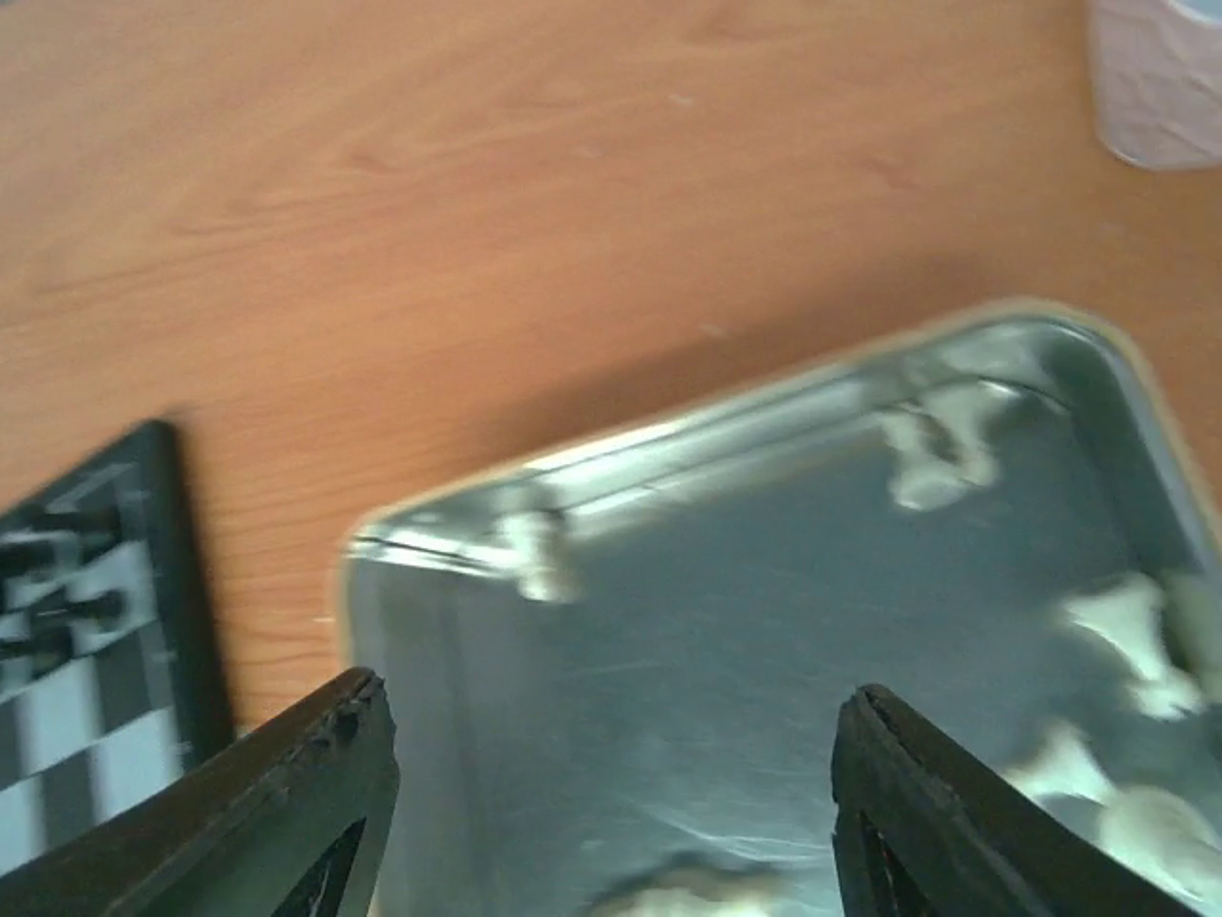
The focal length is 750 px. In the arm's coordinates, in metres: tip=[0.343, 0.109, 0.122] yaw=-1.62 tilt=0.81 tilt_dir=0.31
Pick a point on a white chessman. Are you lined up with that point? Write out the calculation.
White chessman: pixel (1121, 612)
Going straight down, the gripper lands at: (771, 679)
Offset right in the picture ≈ 0.079 m
Offset up in the picture ≈ 0.014 m
Picture right, in the arm's axes = (cos(yaw), sin(yaw)) = (cos(-1.62), sin(-1.62)) = (-0.049, -0.999)
Picture up, in the arm's axes = (-sin(yaw), cos(yaw)) = (0.999, -0.049)
Move = offset right × picture right + offset up × picture up = 0.079 × (-0.049, -0.999) + 0.014 × (0.999, -0.049) = (0.010, -0.080) m
Target = tip + move = (0.343, 0.109) + (0.010, -0.080) = (0.353, 0.029) m
Distance to move = √(0.010² + (-0.080)²) = 0.081 m
Lined up (within 0.02 m)? 0.081 ≥ 0.02, so no
